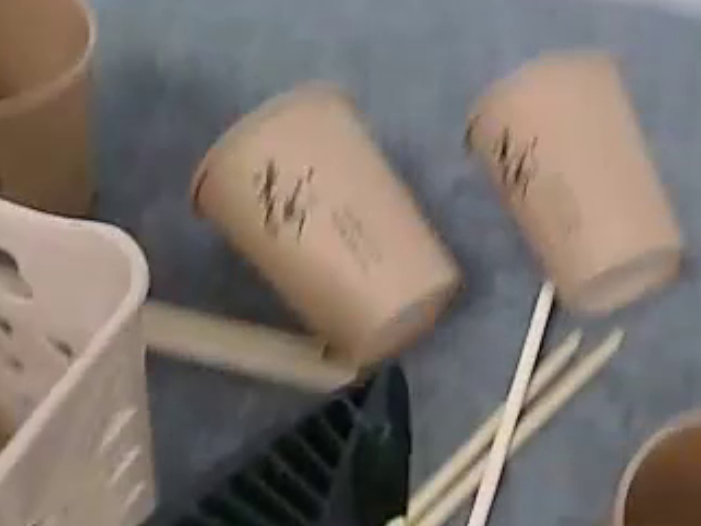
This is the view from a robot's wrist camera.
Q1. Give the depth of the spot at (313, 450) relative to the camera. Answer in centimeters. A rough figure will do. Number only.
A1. 11

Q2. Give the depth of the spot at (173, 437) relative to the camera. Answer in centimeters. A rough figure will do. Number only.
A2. 36

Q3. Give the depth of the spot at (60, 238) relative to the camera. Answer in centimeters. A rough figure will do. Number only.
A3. 21

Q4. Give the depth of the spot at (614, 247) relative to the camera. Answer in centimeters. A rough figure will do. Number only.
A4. 35

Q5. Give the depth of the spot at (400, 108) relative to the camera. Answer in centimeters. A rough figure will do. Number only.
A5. 45

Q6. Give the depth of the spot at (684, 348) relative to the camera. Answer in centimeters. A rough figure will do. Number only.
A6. 38

